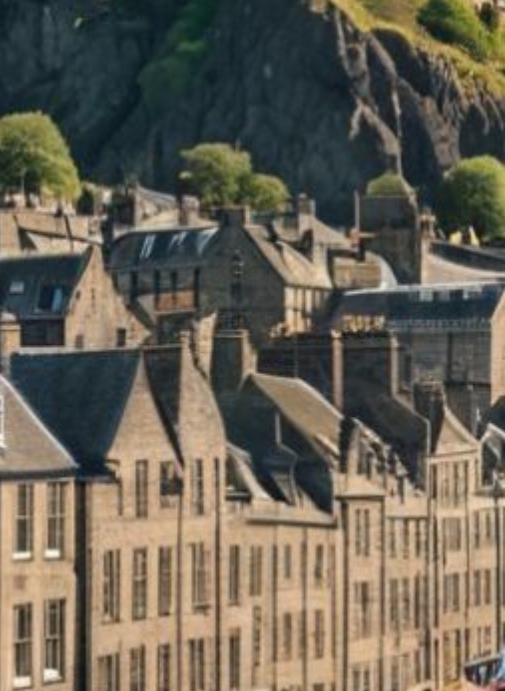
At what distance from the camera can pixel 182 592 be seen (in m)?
62.9

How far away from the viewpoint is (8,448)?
2126 inches

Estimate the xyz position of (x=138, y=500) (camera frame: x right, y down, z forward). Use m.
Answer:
(-2.74, 3.72, 60.31)

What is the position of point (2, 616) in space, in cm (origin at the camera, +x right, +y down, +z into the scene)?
(-525, 569, 5273)

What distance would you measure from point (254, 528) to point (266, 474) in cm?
451

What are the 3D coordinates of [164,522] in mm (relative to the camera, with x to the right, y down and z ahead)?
(-2170, 4366, 61930)

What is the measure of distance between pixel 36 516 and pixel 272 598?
1576 centimetres

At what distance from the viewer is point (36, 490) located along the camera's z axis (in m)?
54.9

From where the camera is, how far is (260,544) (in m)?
68.5

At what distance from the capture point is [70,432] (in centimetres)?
5959

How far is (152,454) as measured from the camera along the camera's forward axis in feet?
200

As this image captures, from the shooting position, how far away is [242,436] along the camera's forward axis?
7493 cm

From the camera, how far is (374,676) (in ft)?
255

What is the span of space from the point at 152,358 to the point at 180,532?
4.45 meters

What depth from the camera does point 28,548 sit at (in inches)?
2144

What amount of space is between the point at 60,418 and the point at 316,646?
1595cm

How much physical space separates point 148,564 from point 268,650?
8.85m

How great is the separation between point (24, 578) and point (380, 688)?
26.3m
